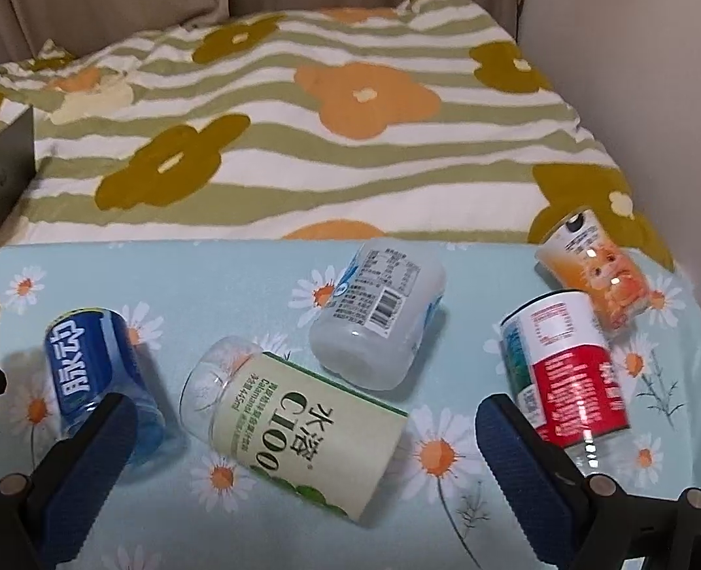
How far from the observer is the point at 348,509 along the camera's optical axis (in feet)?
0.548

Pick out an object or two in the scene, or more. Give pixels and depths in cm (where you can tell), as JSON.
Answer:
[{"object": "red-and-white cup", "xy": [565, 362], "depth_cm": 19.8}, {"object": "white-labelled clear cup", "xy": [378, 317]}, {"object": "blue cup", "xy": [93, 362], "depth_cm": 19.0}, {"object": "orange cup", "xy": [594, 267], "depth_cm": 23.9}, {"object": "flowered striped quilt", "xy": [303, 133], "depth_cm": 65.5}]

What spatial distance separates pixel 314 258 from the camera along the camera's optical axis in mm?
305

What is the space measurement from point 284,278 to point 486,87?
72.9 centimetres

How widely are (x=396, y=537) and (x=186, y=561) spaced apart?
0.125 m

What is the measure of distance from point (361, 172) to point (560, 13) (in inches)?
34.82

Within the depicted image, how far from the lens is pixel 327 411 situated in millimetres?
179

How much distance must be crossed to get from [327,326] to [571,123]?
0.722 metres

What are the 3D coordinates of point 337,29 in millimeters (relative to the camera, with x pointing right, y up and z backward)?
(-18, 696, -938)

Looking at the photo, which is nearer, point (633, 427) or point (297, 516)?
point (297, 516)

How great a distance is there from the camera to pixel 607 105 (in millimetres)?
767

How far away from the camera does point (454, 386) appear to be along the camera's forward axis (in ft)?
0.818

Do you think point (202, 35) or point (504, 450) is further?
point (202, 35)

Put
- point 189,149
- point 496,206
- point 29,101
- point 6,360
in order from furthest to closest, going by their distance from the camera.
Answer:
point 29,101
point 189,149
point 496,206
point 6,360

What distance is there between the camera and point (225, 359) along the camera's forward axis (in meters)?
0.194

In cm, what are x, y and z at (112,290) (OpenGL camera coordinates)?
(-19.4, -0.4, -28.8)

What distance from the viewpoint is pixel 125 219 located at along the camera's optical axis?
571 mm

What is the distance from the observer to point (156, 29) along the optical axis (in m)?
1.066
